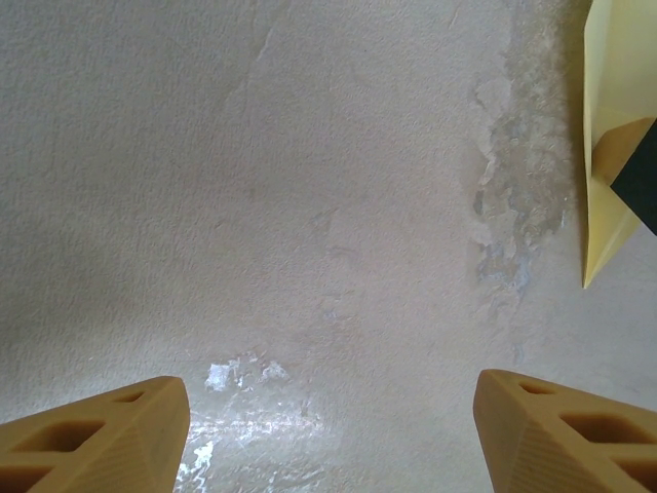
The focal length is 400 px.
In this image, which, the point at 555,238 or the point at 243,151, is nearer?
the point at 243,151

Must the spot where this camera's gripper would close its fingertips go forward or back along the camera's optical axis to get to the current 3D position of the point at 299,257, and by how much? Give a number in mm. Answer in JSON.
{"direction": "forward", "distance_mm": 47}

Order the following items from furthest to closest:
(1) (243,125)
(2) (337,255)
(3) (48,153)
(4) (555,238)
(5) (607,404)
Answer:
1. (4) (555,238)
2. (2) (337,255)
3. (1) (243,125)
4. (3) (48,153)
5. (5) (607,404)

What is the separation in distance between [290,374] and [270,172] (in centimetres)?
7.2

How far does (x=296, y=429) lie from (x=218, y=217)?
0.279 ft

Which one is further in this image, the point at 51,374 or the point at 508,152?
the point at 508,152

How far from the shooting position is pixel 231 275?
129 mm

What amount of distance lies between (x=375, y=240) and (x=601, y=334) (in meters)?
0.202

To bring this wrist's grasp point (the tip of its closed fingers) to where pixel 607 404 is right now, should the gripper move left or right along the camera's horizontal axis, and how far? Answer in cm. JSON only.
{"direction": "right", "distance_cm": 5.0}

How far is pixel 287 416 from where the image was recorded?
147 millimetres

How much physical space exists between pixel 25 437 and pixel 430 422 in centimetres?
16.6

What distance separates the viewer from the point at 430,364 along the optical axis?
0.182 metres

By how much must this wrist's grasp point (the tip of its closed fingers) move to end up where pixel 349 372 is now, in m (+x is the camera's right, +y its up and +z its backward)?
(0.009, -0.017, -0.065)

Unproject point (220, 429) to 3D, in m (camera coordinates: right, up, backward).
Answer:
(-0.035, -0.063, -0.134)

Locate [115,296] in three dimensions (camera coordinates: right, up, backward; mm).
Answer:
(-59, -15, -113)

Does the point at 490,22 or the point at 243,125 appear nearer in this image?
the point at 243,125

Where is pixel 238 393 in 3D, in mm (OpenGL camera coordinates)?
(-29, -51, -136)

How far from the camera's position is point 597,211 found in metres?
0.227

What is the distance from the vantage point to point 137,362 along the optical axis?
0.118m

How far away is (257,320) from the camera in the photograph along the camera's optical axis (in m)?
0.136

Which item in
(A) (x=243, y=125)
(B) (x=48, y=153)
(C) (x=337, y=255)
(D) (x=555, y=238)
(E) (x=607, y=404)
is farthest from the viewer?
(D) (x=555, y=238)

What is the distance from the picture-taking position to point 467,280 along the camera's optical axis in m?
0.187

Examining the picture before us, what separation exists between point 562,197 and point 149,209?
8.17 inches

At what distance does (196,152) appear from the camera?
4.69 inches

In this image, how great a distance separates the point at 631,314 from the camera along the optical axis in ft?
0.914

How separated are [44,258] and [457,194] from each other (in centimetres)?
15.2

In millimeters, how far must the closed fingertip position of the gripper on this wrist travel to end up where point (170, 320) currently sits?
56
